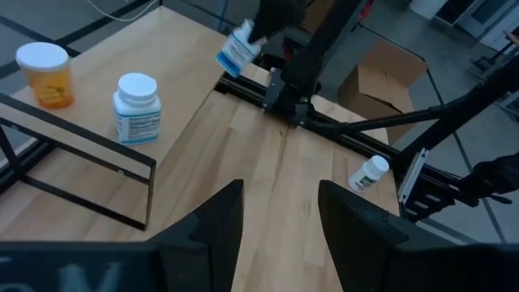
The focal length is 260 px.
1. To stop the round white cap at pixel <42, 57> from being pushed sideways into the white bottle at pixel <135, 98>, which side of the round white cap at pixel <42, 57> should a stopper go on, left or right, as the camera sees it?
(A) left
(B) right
B
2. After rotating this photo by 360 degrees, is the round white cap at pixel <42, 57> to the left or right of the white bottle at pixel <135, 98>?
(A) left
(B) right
A
